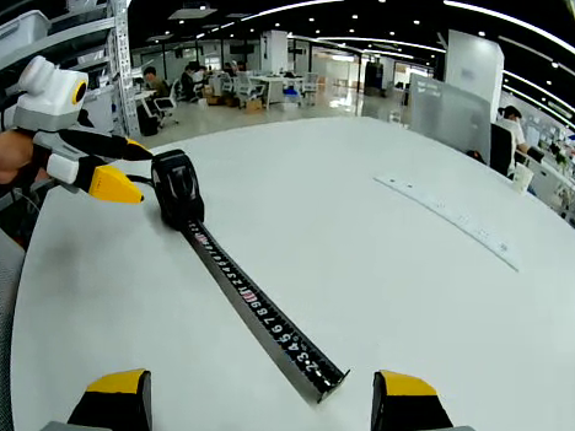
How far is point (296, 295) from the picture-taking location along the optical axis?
221 millimetres

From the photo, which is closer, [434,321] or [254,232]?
[434,321]

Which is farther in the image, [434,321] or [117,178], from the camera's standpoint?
[434,321]

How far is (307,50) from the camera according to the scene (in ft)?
16.681

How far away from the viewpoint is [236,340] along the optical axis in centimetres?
17.8

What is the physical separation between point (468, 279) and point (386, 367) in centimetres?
16.6

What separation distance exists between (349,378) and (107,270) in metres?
0.262

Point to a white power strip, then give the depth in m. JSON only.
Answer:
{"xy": [455, 217], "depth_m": 0.356}

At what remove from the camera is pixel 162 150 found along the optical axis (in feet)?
1.961

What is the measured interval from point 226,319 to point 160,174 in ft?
0.610

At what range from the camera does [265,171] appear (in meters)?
0.450

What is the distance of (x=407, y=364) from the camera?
16.4 cm

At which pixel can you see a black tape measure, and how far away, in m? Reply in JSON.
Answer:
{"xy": [177, 186], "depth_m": 0.275}

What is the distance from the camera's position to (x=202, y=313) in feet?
0.647

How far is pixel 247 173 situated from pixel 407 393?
0.406 m

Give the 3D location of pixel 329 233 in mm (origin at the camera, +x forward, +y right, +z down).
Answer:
(300, 49, 21)

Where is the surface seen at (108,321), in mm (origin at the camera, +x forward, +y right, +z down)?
(177, -158, 91)

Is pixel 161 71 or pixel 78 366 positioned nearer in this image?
pixel 78 366

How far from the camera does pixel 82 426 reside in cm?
4.0
